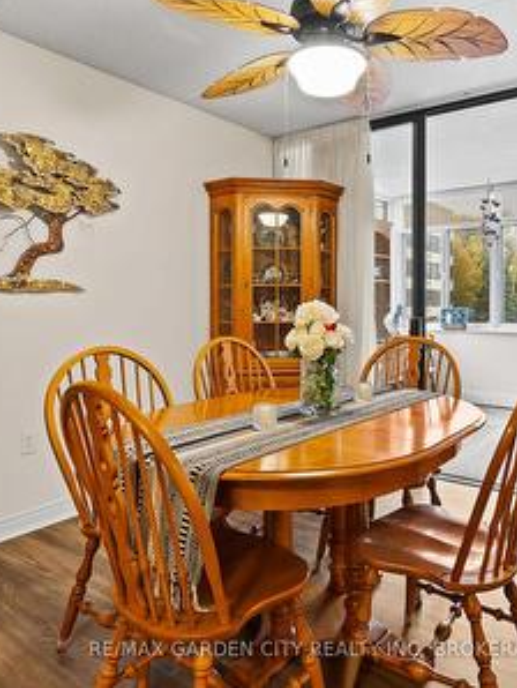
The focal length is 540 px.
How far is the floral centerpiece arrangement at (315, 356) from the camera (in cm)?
185.3
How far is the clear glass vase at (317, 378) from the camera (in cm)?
189.9
